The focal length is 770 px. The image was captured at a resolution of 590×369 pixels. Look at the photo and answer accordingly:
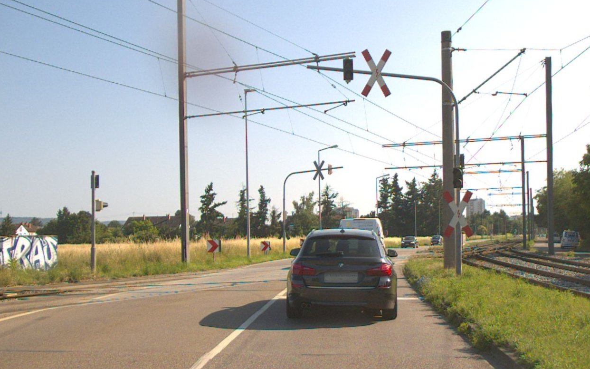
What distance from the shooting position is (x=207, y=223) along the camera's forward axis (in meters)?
32.8

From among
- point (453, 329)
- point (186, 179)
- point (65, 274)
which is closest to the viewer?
point (453, 329)

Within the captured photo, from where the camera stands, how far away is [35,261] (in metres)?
25.3

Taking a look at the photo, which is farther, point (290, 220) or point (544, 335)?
point (290, 220)

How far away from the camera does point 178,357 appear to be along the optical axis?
8897 mm

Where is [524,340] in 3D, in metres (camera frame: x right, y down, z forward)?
(2.60, 1.69, 8.53)

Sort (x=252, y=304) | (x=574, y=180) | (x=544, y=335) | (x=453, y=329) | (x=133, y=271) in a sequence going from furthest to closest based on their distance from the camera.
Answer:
(x=574, y=180), (x=133, y=271), (x=252, y=304), (x=453, y=329), (x=544, y=335)

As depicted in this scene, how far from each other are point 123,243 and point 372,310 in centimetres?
1869

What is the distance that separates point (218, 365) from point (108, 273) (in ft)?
58.8

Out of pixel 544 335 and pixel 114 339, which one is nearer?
pixel 544 335

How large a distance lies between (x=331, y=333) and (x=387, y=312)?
154 centimetres

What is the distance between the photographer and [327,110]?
92.3 feet

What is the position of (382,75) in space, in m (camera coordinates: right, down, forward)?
(2.38, -2.83, 20.90)

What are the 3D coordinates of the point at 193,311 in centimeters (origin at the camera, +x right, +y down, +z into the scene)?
(-181, 216, 1374)

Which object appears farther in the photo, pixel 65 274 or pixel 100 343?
pixel 65 274

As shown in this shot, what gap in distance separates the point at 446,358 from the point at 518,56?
1776 cm

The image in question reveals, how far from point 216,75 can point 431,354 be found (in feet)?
74.9

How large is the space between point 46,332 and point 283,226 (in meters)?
40.5

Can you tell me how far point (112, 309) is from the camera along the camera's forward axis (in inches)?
549

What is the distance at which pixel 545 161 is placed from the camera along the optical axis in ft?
164

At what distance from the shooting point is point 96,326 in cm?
1159

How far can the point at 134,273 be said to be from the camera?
26935 millimetres

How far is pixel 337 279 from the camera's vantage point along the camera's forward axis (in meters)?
11.8
